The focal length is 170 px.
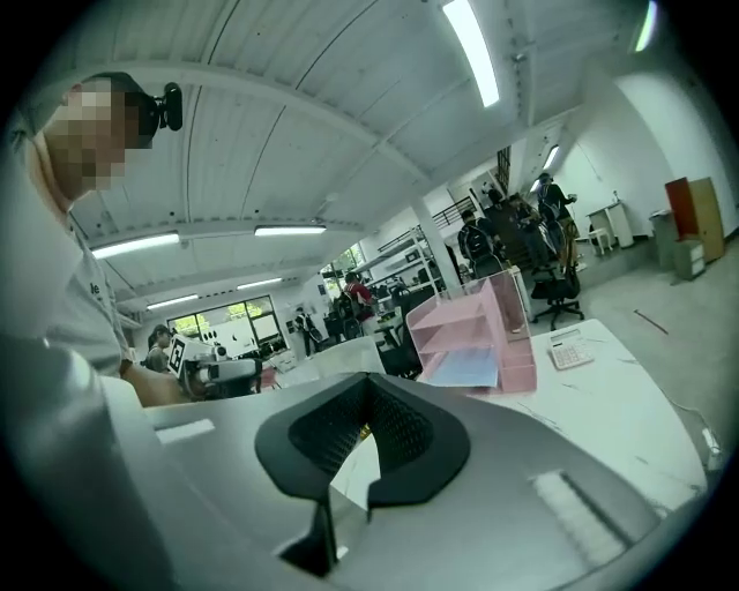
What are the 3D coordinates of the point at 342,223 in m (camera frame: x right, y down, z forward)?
(-0.638, -1.497, 3.761)

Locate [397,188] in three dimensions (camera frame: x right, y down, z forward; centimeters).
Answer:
(52.8, -197.1, 310.5)

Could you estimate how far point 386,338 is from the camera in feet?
7.031

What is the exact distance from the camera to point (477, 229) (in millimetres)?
1893

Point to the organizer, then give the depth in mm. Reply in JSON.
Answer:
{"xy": [478, 335], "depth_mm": 390}

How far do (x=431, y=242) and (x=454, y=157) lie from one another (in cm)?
165.7

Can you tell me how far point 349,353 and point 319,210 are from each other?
265.6cm

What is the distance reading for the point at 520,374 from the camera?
33.1 cm

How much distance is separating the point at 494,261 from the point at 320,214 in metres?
2.922

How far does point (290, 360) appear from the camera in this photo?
481.0cm

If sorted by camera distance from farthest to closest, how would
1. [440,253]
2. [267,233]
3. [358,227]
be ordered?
1. [358,227]
2. [440,253]
3. [267,233]

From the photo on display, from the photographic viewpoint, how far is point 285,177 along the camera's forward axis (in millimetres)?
1865

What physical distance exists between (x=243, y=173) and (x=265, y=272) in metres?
3.096

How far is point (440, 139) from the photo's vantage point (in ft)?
6.630

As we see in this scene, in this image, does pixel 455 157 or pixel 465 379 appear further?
pixel 455 157

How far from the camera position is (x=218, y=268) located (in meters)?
3.215

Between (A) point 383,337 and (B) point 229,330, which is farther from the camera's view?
(B) point 229,330

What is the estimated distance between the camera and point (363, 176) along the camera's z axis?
7.997 feet
